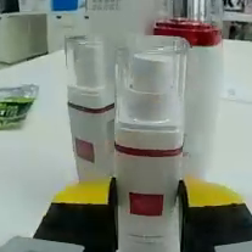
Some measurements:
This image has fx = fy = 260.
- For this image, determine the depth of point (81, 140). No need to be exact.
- 16 centimeters.
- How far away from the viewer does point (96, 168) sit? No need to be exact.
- 17 centimeters.
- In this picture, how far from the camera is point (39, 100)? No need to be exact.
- 39 centimeters.
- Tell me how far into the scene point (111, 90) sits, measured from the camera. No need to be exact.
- 15 centimeters.
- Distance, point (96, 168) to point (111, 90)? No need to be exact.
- 5 centimeters.
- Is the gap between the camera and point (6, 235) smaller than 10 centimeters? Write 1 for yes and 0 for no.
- 0
